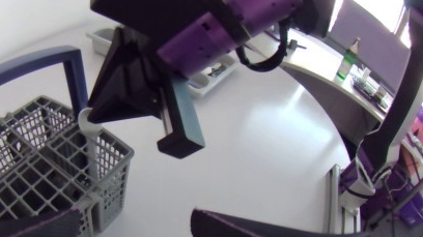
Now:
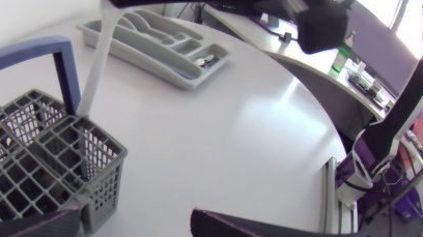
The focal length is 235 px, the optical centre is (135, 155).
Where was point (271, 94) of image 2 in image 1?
[276, 102]
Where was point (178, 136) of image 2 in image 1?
hidden
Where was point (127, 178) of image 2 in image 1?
[133, 183]
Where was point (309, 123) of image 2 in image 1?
[314, 130]
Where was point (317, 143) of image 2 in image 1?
[322, 150]
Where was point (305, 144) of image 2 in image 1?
[310, 151]
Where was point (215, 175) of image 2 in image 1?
[220, 181]
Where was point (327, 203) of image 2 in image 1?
[330, 209]
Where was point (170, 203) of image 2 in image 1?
[175, 208]
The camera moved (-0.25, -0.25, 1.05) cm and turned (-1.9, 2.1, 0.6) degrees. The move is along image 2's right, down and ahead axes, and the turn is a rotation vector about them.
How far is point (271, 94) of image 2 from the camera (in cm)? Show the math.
Same point in image 1: (276, 102)
Lens distortion: too large to triangulate
Estimated depth ≈ 55.2 cm
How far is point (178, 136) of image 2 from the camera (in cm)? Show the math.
Same point in image 1: hidden, so can't triangulate
Estimated depth ≈ 40.3 cm
